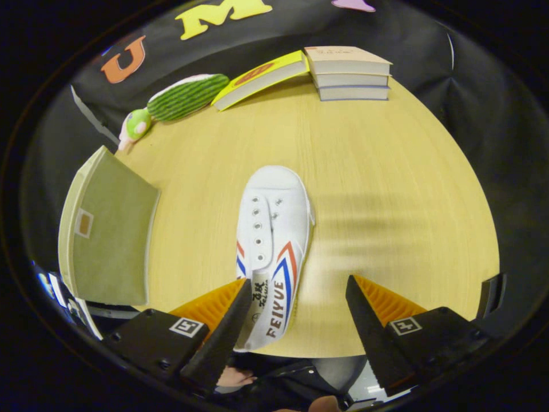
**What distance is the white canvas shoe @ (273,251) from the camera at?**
190 mm

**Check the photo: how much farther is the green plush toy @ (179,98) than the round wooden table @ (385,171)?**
153 mm

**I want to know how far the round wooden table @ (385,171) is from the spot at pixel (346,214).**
107 mm

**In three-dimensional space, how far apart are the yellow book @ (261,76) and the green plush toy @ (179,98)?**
261 mm

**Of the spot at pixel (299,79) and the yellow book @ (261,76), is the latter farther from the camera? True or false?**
false

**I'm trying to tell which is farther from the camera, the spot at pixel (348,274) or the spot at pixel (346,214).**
the spot at pixel (346,214)

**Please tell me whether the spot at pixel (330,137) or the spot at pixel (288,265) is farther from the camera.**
the spot at pixel (330,137)

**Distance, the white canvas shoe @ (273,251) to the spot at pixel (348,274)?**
97 mm

